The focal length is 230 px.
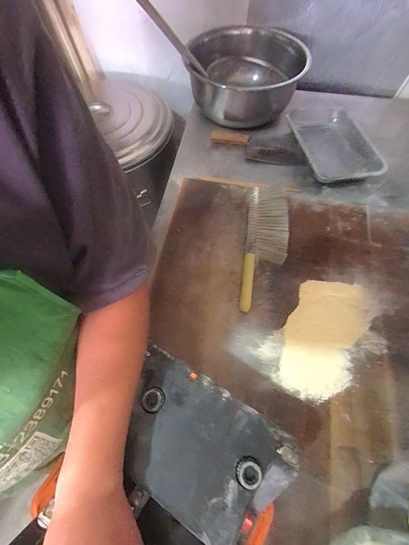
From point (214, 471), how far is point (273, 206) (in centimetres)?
48.0

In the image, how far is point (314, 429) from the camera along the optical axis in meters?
0.374

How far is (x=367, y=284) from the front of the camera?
481 millimetres

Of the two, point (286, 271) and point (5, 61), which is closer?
point (5, 61)

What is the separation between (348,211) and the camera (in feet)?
1.841

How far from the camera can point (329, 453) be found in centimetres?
36.0

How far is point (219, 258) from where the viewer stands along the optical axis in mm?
509

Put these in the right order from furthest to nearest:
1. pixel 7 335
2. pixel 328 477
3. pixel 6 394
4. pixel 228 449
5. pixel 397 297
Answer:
pixel 397 297 > pixel 328 477 > pixel 228 449 > pixel 6 394 > pixel 7 335

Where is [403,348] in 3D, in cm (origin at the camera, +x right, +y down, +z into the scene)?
(36.6, 13.9, 42.7)

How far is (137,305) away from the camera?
0.894ft

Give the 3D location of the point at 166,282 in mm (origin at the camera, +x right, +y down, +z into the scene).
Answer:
(-79, 21, 482)

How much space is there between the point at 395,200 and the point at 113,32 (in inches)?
44.91

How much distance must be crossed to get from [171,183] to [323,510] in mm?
729

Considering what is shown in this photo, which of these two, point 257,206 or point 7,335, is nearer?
point 7,335

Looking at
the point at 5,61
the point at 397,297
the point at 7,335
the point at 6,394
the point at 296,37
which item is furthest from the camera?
the point at 296,37

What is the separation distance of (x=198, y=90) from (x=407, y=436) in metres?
0.985

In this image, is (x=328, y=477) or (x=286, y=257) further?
(x=286, y=257)

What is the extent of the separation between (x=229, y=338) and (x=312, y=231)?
0.313 m

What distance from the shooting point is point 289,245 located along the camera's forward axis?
0.512 m

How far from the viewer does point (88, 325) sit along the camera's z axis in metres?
0.254

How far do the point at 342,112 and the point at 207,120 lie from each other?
1.349ft

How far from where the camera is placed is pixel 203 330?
44.1 centimetres

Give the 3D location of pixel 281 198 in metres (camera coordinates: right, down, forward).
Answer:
(0.178, -0.170, 0.538)
